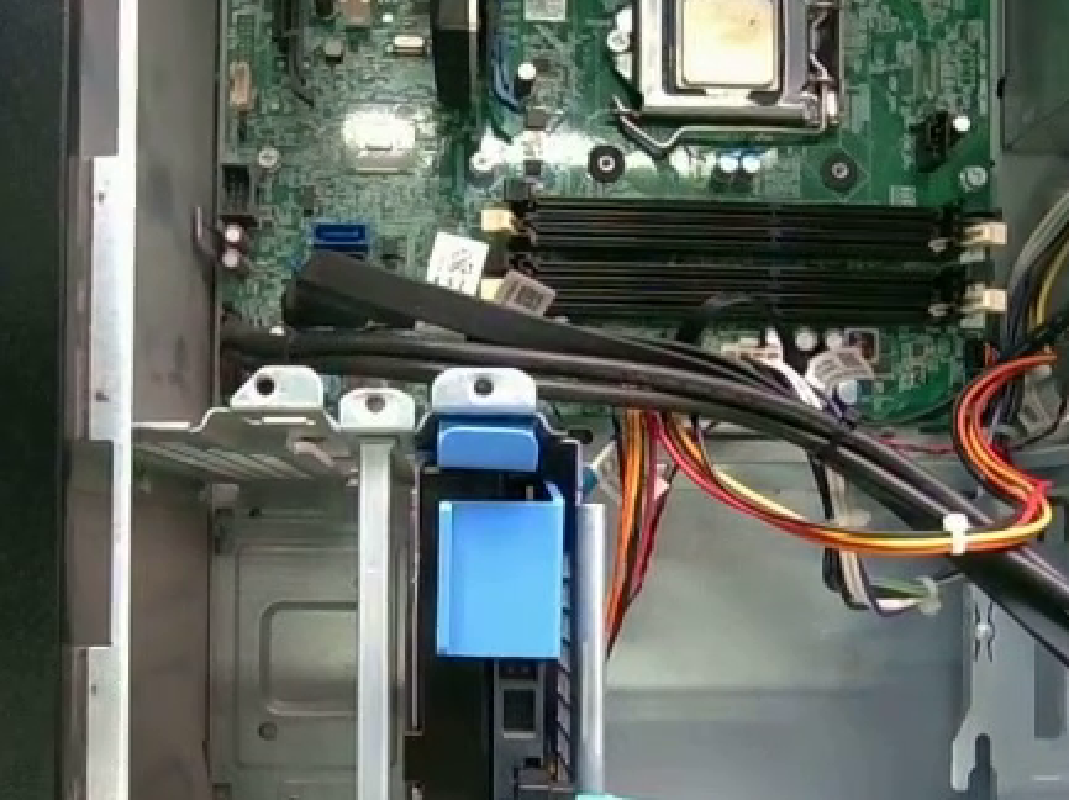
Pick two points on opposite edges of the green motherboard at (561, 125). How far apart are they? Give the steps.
Physical size ≈ 24.6 cm
Opposite edges: (220, 125), (988, 125)
Apparent size = 988 - 220 = 768 px
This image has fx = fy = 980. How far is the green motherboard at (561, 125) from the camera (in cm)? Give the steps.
Depth = focal length × physical size / apparent size = 980 × 24.6 / 768 = 31.4 cm
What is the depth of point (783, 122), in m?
0.308
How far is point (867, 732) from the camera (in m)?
0.326
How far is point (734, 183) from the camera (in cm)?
30.9
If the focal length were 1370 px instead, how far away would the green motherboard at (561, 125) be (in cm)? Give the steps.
Depth = focal length × physical size / apparent size = 1370 × 24.6 / 768 = 43.9 cm
